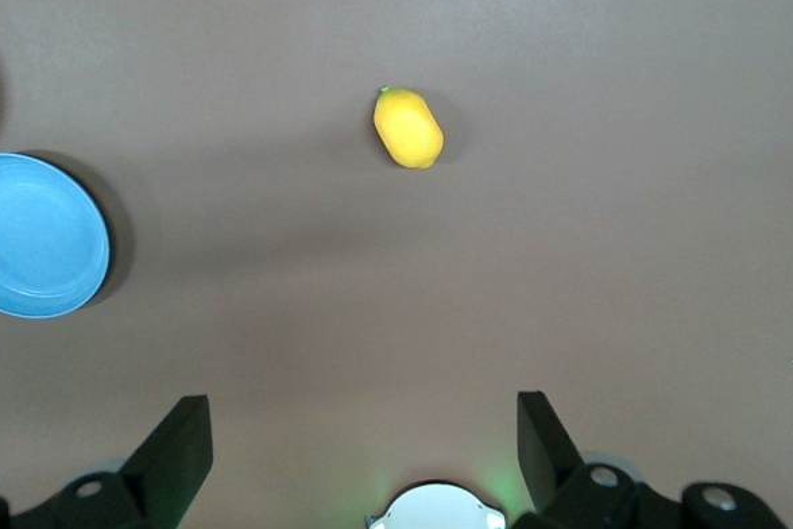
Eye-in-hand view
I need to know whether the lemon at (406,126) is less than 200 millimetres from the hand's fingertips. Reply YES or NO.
NO
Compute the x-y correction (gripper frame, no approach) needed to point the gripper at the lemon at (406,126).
21 millimetres right; 100 millimetres up
